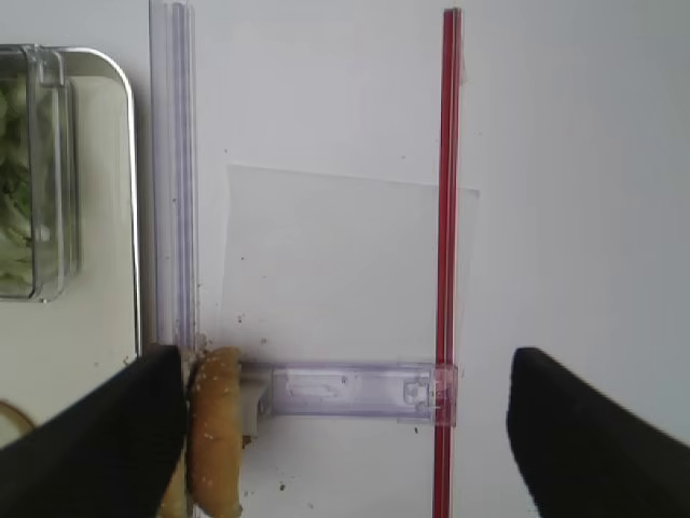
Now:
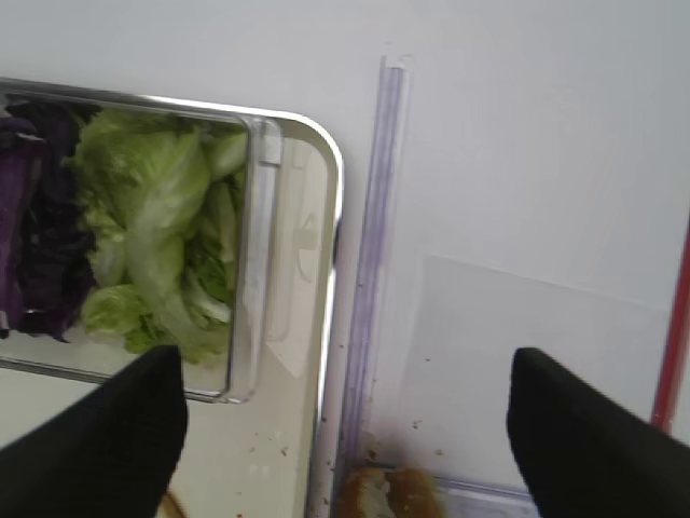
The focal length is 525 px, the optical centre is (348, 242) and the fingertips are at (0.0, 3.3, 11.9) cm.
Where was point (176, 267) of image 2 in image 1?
out of view
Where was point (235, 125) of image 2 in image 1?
[14, 57]
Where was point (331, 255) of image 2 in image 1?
[134, 174]
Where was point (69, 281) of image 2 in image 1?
out of view
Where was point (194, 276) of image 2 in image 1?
[10, 201]
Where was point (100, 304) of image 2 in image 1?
out of view
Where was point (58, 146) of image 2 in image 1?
out of view
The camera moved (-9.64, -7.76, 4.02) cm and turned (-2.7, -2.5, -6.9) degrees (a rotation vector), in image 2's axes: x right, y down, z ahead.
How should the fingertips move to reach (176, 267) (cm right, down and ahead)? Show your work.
In image 1: out of view, so can't triangulate
Depth by eye ≈ 25.2 cm
Right of the camera = (x − centre x) × depth / focal length = (176 − 348) × 25.2 / 525 = -8.3 cm
Down from the camera = (y − centre y) × depth / focal length = (267 − 242) × 25.2 / 525 = 1.2 cm
Offset = (right, down, depth) − fingertips = (-8.3, 1.2, 25.2) − (0.0, 3.3, 11.9) = (-8.3, -2.1, 13.3) cm
Between the fingers? no
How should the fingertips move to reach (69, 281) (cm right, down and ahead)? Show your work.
In image 1: out of view, so can't triangulate
Depth by eye ≈ 27.7 cm
Right of the camera ≈ -14.5 cm
Down from the camera ≈ 2.0 cm
Offset = (right, down, depth) − fingertips = (-14.5, 2.0, 27.7) − (0.0, 3.3, 11.9) = (-14.5, -1.3, 15.8) cm
Between the fingers? no
